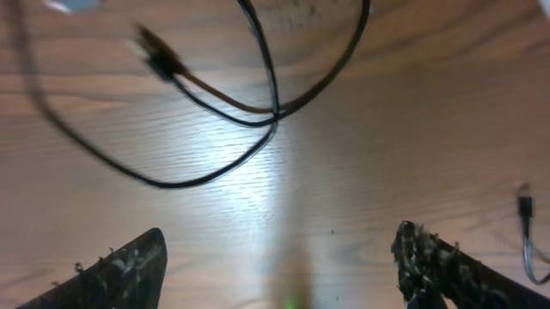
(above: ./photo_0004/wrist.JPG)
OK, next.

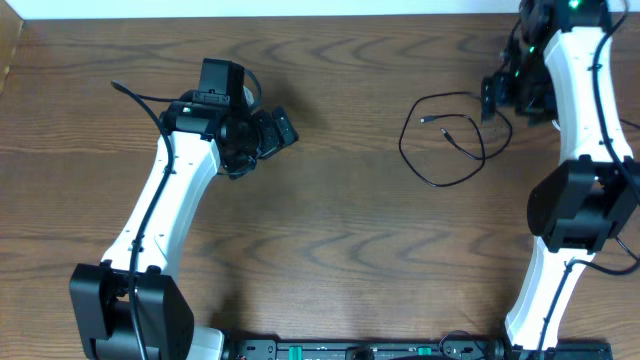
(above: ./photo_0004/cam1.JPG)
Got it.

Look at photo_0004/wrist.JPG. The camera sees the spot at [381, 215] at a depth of 281 millimeters.
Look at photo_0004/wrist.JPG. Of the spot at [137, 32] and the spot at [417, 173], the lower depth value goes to the spot at [137, 32].
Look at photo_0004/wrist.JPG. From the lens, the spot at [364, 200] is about 270 millimeters away.
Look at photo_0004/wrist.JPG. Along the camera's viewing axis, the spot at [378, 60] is 203 millimeters out.
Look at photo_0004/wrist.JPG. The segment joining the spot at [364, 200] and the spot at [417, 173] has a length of 53 millimeters.
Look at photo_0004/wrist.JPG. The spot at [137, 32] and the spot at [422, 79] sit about 211 millimeters from each other.
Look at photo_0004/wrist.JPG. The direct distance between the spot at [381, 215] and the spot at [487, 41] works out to 171 millimeters.
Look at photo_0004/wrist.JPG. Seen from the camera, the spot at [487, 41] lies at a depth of 196 millimeters.
